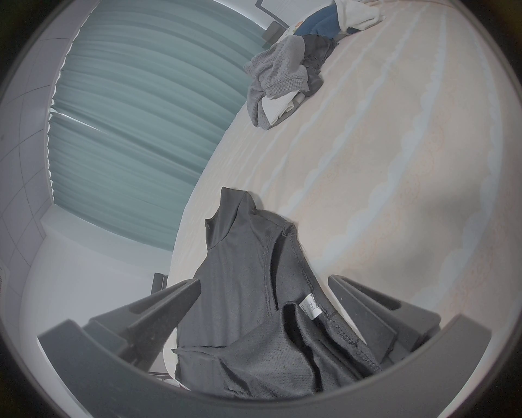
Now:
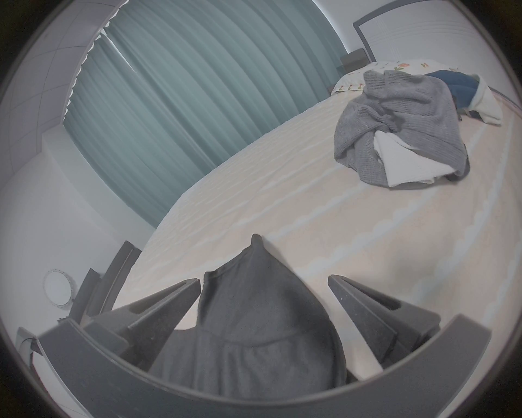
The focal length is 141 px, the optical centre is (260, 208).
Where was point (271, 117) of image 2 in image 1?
[225, 113]
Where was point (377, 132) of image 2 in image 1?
[262, 99]
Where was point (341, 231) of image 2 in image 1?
[256, 160]
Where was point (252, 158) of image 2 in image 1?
[221, 153]
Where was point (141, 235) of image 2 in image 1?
[165, 262]
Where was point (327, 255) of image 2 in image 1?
[250, 174]
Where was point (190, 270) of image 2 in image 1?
[202, 235]
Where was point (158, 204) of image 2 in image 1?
[169, 230]
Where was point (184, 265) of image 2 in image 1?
[199, 237]
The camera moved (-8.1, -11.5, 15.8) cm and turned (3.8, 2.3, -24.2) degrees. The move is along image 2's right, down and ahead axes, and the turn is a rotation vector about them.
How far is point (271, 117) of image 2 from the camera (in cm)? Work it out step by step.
Same point in image 1: (225, 113)
Lens distortion: too large to triangulate
Depth by eye ≈ 112.3 cm
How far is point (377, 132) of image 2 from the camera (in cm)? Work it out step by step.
Same point in image 1: (262, 99)
Lens distortion: too large to triangulate
Depth by eye ≈ 16.2 cm
